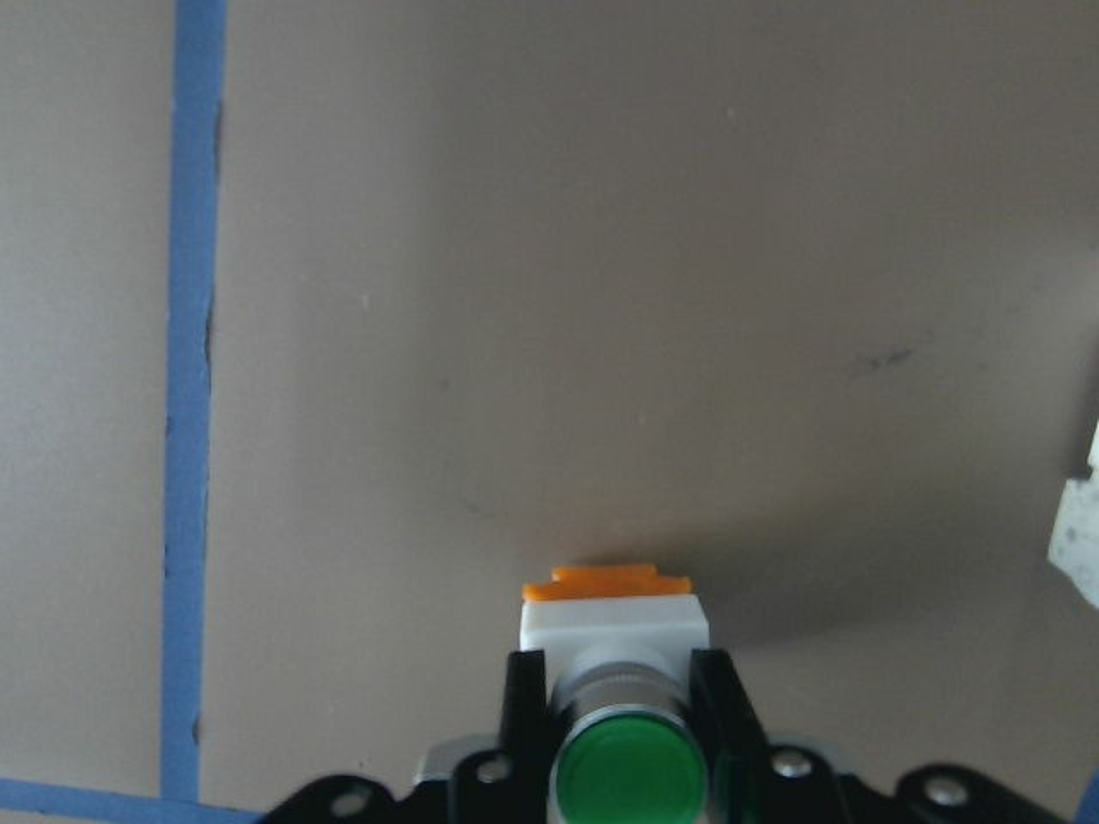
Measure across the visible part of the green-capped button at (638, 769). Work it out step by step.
True size ≈ 2.4 cm
Opposite edges: (557, 769), (704, 769)
Size in the image = 704 - 557 = 147 px
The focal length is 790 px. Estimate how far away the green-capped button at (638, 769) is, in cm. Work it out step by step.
Distance = focal length × true size / size in the image = 790 × 2.4 / 147 = 12.9 cm
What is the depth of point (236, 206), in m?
0.17
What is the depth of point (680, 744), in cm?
12.6
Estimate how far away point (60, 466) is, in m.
0.18
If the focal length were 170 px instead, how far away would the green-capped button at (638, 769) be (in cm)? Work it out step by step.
Distance = focal length × true size / size in the image = 170 × 2.4 / 147 = 2.8 cm
